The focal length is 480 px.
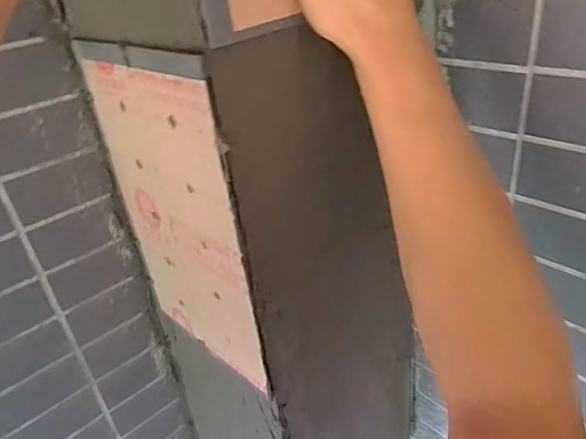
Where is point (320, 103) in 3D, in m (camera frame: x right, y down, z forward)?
(0.019, -0.083, 0.343)

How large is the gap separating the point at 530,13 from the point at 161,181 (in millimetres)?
293

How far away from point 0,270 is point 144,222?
13.0 cm

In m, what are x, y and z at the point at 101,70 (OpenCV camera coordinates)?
(-0.152, -0.119, 0.380)

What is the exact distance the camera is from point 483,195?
287mm

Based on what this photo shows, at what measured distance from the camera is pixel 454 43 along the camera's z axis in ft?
1.207

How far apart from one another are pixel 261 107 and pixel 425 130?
11.1 centimetres

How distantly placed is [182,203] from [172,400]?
35.0 centimetres

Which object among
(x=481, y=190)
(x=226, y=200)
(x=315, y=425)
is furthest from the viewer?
(x=315, y=425)

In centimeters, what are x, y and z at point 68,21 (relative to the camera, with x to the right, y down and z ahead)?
(-18.5, -16.3, 39.4)

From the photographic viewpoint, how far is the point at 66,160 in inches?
17.06

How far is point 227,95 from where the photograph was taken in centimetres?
30.8

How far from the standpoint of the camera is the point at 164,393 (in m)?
0.602

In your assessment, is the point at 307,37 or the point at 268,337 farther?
the point at 268,337

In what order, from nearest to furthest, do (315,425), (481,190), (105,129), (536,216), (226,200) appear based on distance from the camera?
(481,190), (226,200), (536,216), (105,129), (315,425)

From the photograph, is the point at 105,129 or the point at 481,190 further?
the point at 105,129

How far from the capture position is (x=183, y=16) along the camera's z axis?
0.273 m

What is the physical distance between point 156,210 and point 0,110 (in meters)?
0.146

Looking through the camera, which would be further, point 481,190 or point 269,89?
point 269,89

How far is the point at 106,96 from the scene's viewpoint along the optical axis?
0.397 meters

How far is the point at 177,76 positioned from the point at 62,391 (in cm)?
37.8

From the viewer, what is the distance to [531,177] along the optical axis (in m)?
0.367

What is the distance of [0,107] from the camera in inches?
15.29
